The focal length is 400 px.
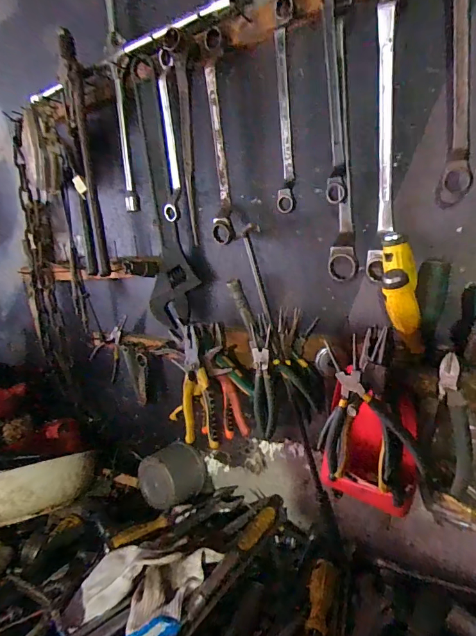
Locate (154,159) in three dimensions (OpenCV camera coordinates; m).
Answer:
(-0.139, -0.263, 0.659)

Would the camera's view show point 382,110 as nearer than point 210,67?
Yes

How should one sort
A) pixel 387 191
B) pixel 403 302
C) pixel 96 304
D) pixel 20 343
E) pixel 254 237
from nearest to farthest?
pixel 403 302 → pixel 387 191 → pixel 254 237 → pixel 96 304 → pixel 20 343

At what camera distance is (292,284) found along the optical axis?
621 millimetres

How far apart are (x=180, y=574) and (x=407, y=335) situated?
0.454 metres

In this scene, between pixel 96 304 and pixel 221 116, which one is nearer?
pixel 221 116

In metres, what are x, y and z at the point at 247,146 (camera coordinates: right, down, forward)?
(0.014, -0.261, 0.606)

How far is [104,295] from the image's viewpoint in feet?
2.896

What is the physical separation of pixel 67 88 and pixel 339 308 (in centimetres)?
57.5

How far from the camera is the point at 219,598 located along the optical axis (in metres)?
0.554

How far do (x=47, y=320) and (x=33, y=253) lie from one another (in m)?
0.159

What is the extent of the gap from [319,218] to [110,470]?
0.714 m

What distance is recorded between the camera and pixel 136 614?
517 millimetres

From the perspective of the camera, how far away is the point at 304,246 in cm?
60.6

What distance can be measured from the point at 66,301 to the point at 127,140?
443 mm

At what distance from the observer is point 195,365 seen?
2.055ft

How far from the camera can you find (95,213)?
2.328 ft

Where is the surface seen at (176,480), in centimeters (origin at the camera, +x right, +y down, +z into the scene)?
(-12.5, 32.8, 80.3)

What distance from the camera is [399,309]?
1.427 feet

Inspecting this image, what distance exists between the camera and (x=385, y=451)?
453 millimetres

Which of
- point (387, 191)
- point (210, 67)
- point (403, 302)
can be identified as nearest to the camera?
point (403, 302)

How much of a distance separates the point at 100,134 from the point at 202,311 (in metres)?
0.377
